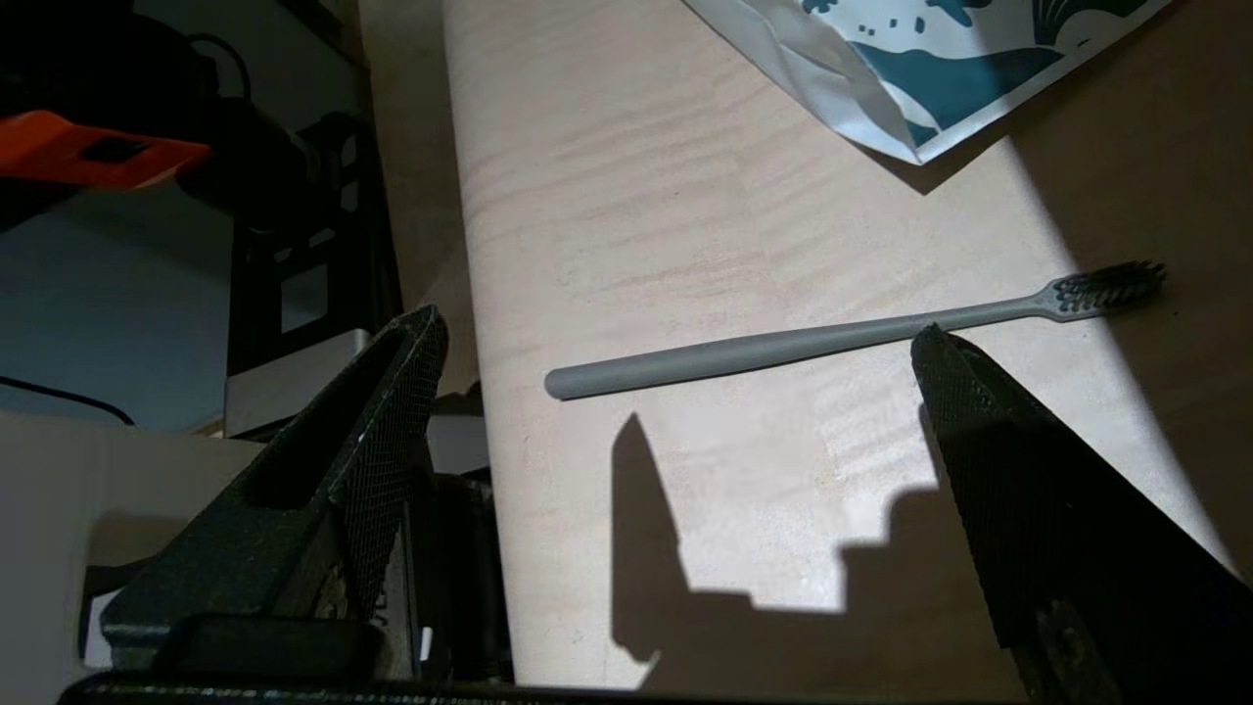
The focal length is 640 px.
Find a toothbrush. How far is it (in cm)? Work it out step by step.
Position in the image: (804, 344)
Edges: (550, 394), (1164, 280)
Span in the image = sqrt((1164 - 550)**2 + (394 - 280)**2) = 624 px
Physical span ~ 17.7 cm
Distance from the camera = focal length * physical span / span in the image = 640 * 17.7 / 624 = 18.2 cm
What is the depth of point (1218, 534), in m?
0.148
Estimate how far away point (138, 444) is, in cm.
28.5
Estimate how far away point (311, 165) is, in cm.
52.2
